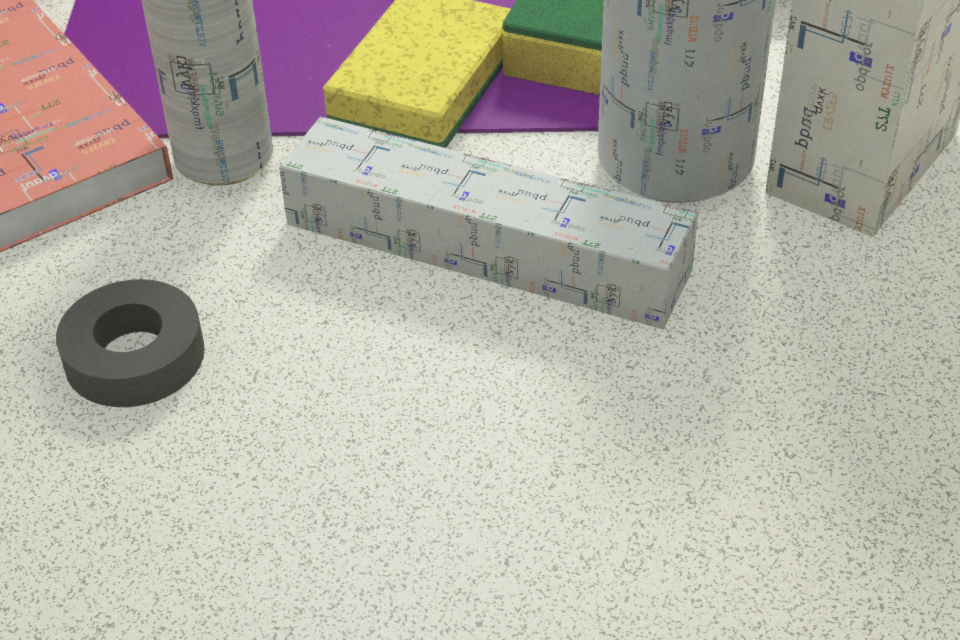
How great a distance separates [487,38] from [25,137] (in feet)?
0.837

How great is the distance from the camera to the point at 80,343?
2.349 ft

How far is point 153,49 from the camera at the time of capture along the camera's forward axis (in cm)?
77.2

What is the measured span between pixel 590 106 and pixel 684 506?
28.2cm

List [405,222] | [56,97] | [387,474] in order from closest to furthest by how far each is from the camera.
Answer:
[387,474] < [405,222] < [56,97]

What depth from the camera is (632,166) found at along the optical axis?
79.1 cm

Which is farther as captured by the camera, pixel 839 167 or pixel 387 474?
pixel 839 167

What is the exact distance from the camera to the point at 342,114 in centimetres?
84.5

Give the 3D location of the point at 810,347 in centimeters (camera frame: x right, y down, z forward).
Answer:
(15.5, 1.3, 73.2)

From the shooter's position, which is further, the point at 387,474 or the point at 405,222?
the point at 405,222

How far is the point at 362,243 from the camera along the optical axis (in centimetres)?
78.7

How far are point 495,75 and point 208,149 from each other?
17.7cm

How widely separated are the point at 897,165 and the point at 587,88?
18.5 cm

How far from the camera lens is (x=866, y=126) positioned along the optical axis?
29.40 inches

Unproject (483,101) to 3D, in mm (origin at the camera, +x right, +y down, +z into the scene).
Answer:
(2, -122, 869)

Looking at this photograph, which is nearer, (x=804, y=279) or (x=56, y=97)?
(x=804, y=279)

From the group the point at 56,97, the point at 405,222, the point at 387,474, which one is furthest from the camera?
the point at 56,97

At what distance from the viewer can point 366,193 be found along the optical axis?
2.498 ft

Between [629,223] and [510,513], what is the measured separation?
158 millimetres

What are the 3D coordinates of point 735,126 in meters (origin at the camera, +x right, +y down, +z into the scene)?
(0.126, -0.096, 0.771)

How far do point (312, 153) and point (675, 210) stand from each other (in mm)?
184

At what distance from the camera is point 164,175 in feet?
2.715

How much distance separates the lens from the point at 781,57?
2.948ft
